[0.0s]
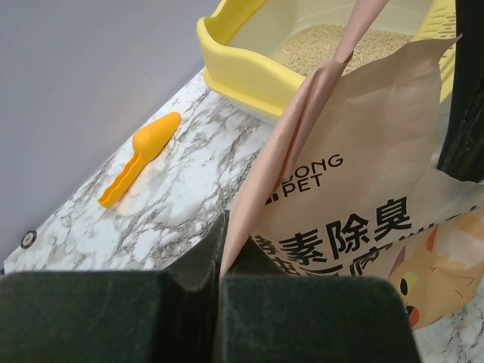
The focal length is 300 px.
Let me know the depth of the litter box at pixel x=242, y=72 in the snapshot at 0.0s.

~38.9 cm

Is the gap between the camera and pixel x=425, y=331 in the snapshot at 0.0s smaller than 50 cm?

Yes

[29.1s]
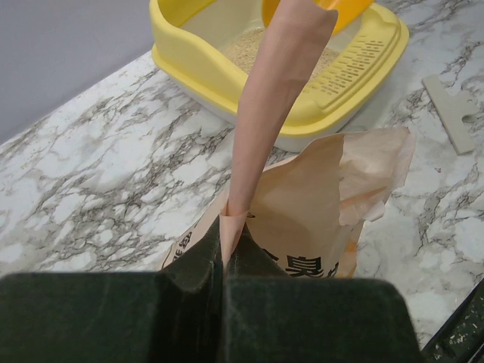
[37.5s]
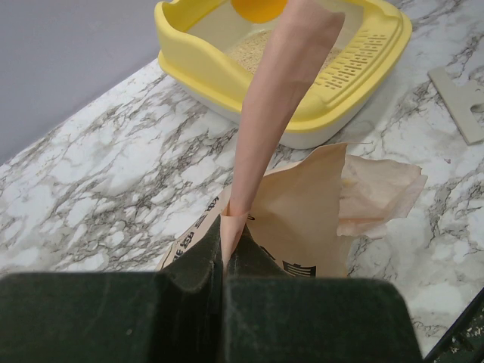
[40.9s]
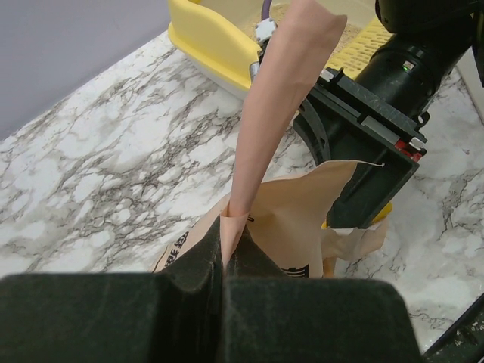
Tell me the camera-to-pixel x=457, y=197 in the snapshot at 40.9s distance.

~34.3 cm

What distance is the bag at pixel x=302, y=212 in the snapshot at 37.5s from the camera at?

~14.6 cm

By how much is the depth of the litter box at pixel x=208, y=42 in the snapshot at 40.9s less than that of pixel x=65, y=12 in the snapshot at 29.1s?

12.6 cm

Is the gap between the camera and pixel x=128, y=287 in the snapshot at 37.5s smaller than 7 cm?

Yes

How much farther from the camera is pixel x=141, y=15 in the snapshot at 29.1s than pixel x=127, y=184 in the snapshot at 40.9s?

15.3 cm

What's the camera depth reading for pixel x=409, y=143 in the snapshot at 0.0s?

~14.3 cm

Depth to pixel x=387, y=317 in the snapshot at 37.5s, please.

~3.1 cm

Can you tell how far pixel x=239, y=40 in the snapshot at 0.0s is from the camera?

~52.5 cm

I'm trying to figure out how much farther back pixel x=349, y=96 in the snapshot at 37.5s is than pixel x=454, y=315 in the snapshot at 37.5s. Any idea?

~7.1 cm

